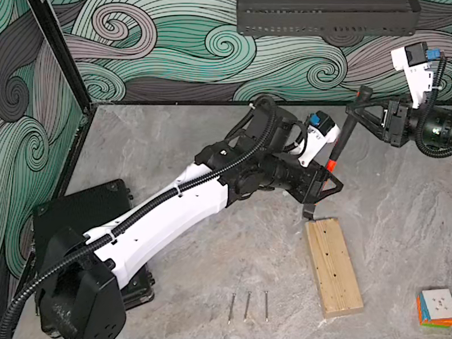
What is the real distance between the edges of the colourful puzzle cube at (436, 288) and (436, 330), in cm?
7.9
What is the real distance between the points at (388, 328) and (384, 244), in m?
0.182
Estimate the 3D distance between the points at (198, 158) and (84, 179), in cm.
61.6
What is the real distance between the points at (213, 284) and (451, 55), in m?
0.861
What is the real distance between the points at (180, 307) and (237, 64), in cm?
65.0
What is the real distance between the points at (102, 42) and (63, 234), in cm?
78.4
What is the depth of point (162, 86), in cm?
124.4
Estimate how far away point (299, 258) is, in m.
0.926
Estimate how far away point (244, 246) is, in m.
0.949
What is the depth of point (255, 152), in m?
0.543
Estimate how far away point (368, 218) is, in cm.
99.0
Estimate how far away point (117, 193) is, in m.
0.967
